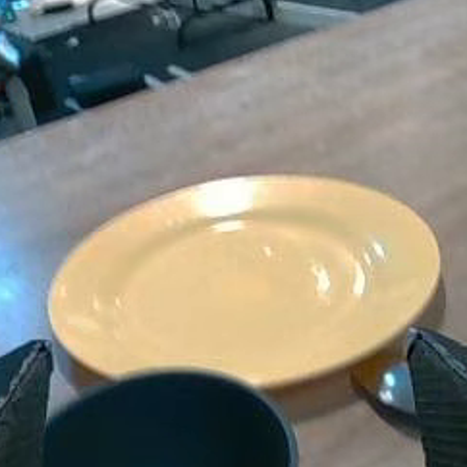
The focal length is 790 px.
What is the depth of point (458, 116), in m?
0.561
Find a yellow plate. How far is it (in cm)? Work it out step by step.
Position in the image: (269, 280)
Endpoints: (54, 280), (437, 280)
Size in pixels = 437 - 54 = 383 px
Real size: about 19.7 cm
Depth = focal length * real size / size in pixels = 790 * 19.7 / 383 = 40.6 cm
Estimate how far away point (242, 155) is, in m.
0.574
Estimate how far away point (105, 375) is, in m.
0.350
